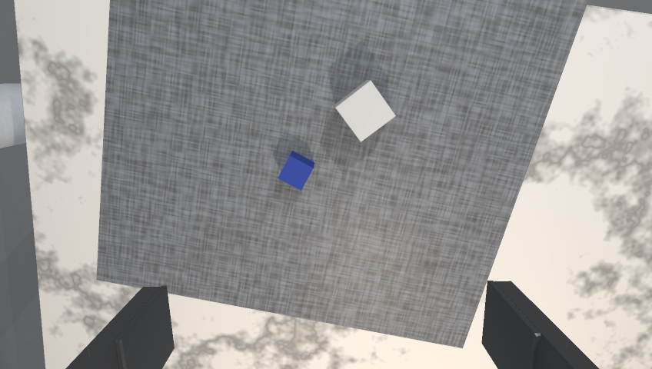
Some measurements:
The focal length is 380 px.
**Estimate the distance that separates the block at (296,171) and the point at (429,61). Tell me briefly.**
That's roughly 171 millimetres.

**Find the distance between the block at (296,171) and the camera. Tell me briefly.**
I'd estimate 379 millimetres.

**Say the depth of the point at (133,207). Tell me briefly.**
Looks like 420 millimetres.

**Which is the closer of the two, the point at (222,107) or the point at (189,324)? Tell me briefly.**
That would be the point at (222,107).

